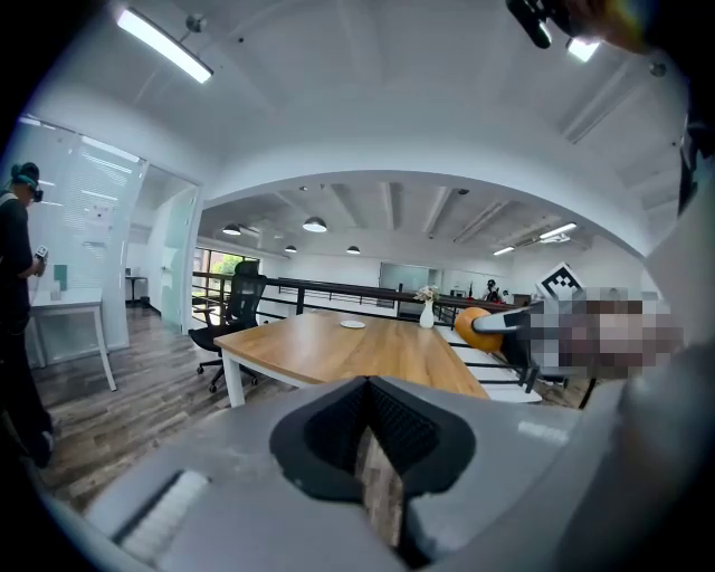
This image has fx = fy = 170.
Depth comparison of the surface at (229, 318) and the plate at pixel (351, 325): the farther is the surface at (229, 318).
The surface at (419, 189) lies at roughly 3.91 m from the camera.
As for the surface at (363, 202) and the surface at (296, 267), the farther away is the surface at (296, 267).
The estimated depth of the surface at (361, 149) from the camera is 1.45 m.
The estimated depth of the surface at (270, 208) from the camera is 5.37 m.
